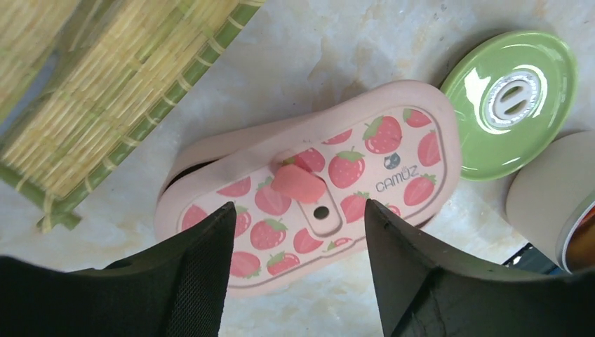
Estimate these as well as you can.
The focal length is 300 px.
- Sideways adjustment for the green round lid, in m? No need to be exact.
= 0.15 to the right
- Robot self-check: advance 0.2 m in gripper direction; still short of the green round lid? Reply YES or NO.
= NO
